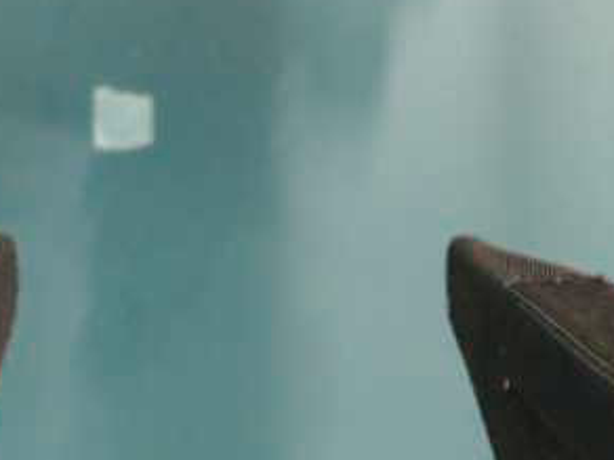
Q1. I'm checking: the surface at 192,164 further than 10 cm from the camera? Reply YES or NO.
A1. YES

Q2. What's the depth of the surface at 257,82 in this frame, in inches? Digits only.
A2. 11.5

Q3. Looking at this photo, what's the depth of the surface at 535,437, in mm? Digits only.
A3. 141

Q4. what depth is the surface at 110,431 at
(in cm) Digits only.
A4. 26.6

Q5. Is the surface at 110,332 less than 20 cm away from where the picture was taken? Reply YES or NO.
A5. NO

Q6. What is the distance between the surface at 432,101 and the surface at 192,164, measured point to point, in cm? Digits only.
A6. 5.5

